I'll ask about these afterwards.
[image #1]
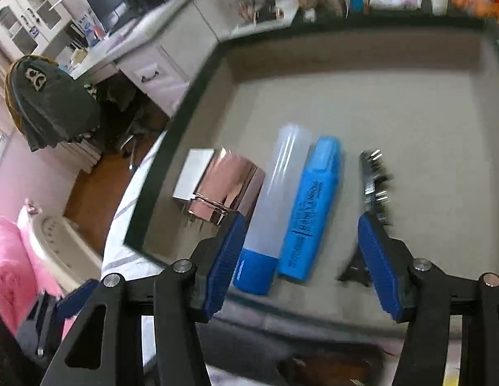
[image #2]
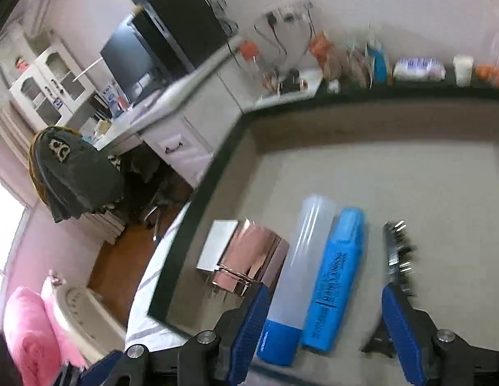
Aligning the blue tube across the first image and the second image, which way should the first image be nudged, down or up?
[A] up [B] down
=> [B] down
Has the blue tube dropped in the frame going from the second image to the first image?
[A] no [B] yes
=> [A] no
